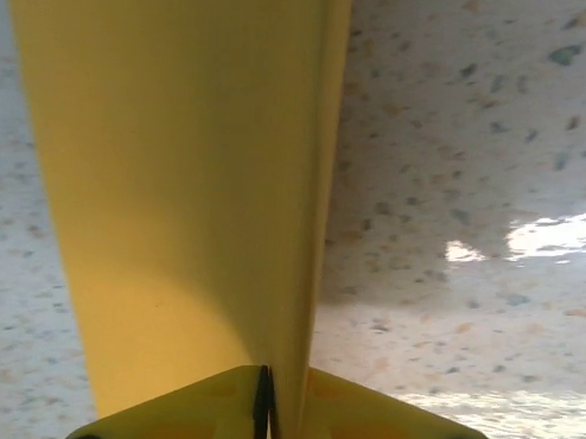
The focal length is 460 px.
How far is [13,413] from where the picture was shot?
0.158 metres

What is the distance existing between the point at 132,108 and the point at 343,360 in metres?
0.078

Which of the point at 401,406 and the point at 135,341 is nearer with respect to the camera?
the point at 401,406

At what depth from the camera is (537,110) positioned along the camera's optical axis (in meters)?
0.082

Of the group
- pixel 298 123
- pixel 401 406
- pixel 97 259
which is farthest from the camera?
pixel 97 259

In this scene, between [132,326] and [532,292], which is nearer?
[532,292]

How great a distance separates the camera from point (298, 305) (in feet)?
0.358

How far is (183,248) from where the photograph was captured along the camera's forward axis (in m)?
0.112

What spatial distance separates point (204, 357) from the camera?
125 mm

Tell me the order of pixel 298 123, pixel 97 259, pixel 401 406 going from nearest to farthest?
pixel 401 406
pixel 298 123
pixel 97 259

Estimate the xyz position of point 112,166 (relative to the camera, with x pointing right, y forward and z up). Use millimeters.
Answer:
(-42, 106, 12)

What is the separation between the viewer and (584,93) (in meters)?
0.080

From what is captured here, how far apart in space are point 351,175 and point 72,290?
0.084 m

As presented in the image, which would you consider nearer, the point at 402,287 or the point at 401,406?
the point at 401,406

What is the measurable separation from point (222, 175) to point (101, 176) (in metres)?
0.031

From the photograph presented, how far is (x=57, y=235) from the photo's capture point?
0.387 feet

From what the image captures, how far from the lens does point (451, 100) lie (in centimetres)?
8.4

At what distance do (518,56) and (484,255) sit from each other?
0.039 meters

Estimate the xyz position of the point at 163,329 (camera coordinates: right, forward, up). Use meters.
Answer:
(-0.035, 0.124, -0.030)

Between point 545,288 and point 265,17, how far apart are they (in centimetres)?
7.7

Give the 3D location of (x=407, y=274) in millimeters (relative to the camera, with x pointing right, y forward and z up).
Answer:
(25, 101, -12)

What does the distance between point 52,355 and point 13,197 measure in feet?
0.176

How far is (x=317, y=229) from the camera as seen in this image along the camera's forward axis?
0.333 feet
